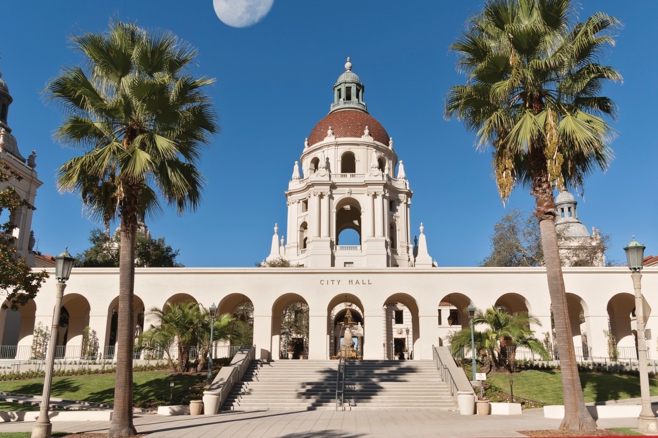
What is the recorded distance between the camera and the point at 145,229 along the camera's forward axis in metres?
75.1

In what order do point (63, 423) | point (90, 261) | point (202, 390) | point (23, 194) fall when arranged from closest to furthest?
point (63, 423), point (202, 390), point (23, 194), point (90, 261)

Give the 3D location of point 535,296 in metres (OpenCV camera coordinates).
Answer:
(11.45, 4.32, 30.70)

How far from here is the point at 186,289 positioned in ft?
104

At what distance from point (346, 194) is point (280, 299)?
18684 millimetres

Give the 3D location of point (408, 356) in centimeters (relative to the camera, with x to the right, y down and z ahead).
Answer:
(566, 982, 3983)

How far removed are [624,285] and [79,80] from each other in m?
28.9

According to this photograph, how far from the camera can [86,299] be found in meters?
32.6

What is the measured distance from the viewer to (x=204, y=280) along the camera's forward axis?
31.8 m

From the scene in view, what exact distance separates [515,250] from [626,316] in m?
17.5

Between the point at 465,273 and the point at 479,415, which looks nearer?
the point at 479,415

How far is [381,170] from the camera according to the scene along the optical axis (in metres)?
51.7

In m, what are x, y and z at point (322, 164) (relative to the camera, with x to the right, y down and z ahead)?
(-0.60, -4.96, 50.51)

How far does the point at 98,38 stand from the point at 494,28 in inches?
440

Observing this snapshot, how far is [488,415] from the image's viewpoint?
19196 millimetres

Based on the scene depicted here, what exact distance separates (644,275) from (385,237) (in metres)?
21.5

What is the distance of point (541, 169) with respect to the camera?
15.8 metres

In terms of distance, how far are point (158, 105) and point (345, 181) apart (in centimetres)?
3471

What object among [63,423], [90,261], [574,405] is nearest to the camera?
[574,405]

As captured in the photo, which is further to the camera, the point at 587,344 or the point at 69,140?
the point at 587,344

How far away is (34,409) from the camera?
20.0 m

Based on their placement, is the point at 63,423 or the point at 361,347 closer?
the point at 63,423

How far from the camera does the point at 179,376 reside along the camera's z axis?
1002 inches
